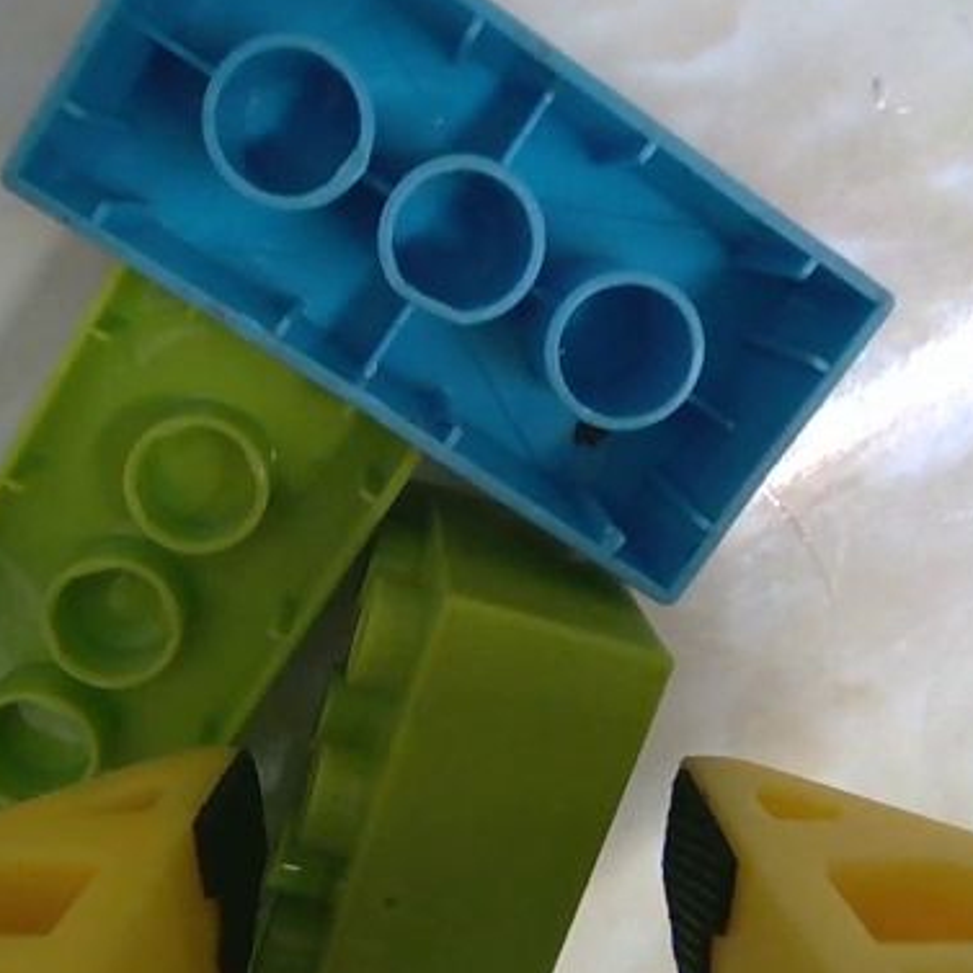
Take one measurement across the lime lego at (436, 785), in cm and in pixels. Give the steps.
Physical size: about 2.6 cm
Edge pixels: (308, 743), (602, 841)
Size in pixels = sqrt((602 - 308)^2 + (841 - 743)^2) = 310 px
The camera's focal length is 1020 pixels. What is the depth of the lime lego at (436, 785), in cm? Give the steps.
Depth = focal length * physical size / size in pixels = 1020 * 2.6 / 310 = 8.6 cm
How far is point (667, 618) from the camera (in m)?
0.110
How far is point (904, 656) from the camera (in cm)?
11.3
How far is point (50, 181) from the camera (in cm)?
7.9
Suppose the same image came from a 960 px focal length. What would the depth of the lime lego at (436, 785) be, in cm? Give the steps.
Depth = focal length * physical size / size in pixels = 960 * 2.6 / 310 = 8.1 cm
